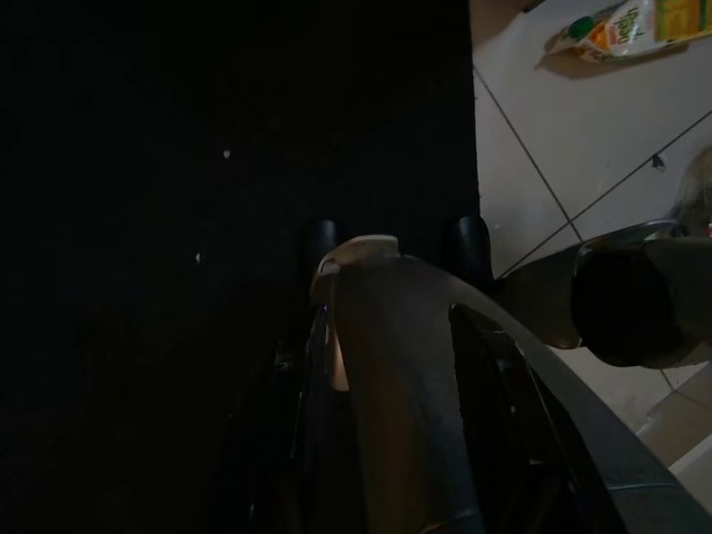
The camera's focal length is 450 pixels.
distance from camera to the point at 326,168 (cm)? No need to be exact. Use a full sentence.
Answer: The distance from the camera to the point at 326,168 is 60 cm.
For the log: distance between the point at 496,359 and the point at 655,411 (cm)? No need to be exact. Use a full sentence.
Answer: The point at 655,411 lies at a distance from the point at 496,359 of about 84 cm.
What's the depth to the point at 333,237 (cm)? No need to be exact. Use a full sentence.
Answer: From where the picture was taken, the point at 333,237 is about 60 cm away.
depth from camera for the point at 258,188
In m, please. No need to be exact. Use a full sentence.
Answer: From the viewpoint of this photo, the point at 258,188 is 0.59 m away.
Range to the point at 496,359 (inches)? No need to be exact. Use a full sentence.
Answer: The depth of the point at 496,359 is 3 in.
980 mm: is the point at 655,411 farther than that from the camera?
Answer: No
